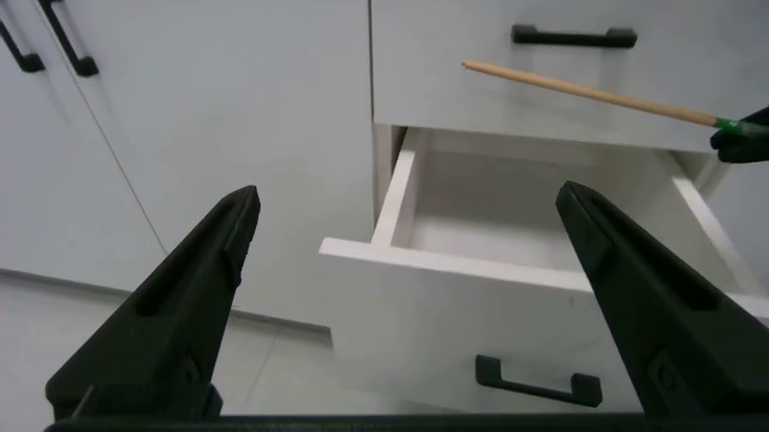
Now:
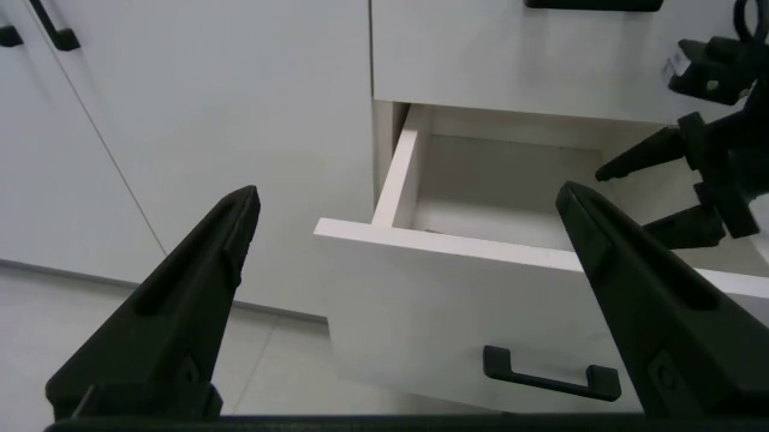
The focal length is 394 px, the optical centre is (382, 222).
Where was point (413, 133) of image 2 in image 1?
[411, 154]
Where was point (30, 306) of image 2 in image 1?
[37, 316]
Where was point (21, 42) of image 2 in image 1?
[42, 68]
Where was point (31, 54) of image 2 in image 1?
[52, 78]
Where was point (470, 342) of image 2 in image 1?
[464, 352]
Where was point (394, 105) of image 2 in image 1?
[393, 127]
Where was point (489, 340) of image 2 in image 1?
[481, 350]
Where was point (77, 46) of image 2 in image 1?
[96, 72]
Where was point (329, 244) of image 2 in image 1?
[332, 262]
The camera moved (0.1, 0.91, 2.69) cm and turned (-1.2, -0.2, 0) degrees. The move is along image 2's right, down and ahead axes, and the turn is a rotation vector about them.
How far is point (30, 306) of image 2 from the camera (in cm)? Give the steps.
In image 1: (37, 316)
Lens distortion: small
Without the rotation = (37, 316) rotated by (1.2, 0.2, 0) degrees = (41, 307)
Shift in x = 41 − 30 = 11 px
Pixels from centre = 41 − 382 = -341 px
Depth = (focal length × move right − pixels from centre × move ahead) / shift = (394 × 0.1 − (-341) × 2.69) / 11 = (39.4 − (-917.29)) / 11 = 956.69 / 11 = 87.0 cm
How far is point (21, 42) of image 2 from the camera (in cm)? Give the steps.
In image 1: (42, 68)
Lens distortion: small
Without the rotation = (42, 68) rotated by (1.2, 0.2, 0) degrees = (42, 59)
Shift in x = 42 − 21 = 21 px
Pixels from centre = 42 − 382 = -340 px
Depth = (focal length × move right − pixels from centre × move ahead) / shift = (394 × 0.1 − (-340) × 2.69) / 21 = (39.4 − (-914.6)) / 21 = 954 / 21 = 45.4 cm
